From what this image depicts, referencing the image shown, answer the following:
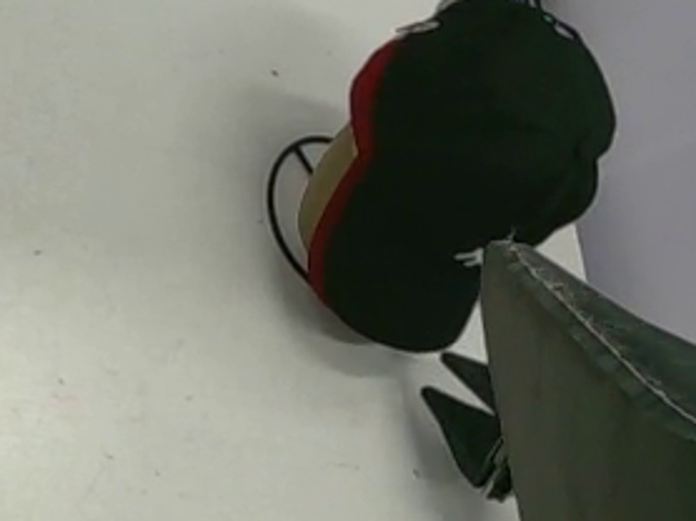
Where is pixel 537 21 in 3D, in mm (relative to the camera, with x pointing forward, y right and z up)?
(665, 127, 162)

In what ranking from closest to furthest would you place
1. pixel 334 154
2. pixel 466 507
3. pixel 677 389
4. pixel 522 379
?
pixel 677 389 → pixel 522 379 → pixel 334 154 → pixel 466 507

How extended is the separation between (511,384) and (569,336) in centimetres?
2.9

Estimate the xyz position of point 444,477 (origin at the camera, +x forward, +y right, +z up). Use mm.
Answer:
(827, 76, -173)

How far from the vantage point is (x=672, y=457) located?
0.083 meters

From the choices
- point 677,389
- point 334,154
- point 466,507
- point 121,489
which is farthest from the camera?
point 466,507

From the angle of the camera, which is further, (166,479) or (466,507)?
(466,507)

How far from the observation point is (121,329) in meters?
0.669

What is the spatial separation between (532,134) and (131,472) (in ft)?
1.108

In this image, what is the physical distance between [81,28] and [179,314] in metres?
0.227

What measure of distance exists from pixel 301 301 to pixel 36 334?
0.738ft

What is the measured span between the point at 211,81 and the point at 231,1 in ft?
0.291

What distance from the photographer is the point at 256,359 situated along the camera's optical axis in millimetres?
738

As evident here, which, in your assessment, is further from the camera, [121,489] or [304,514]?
[304,514]

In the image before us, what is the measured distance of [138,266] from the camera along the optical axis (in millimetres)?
692

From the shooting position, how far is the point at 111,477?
2.084 feet

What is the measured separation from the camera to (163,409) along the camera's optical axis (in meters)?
0.675

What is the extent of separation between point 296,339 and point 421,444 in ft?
0.467

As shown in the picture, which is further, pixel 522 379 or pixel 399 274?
pixel 399 274

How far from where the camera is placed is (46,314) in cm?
63.6

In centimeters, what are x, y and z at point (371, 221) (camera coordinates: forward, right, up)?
(68.7, 1.5, 2.8)

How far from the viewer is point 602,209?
3.626 feet

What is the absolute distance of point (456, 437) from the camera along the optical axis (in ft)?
2.578
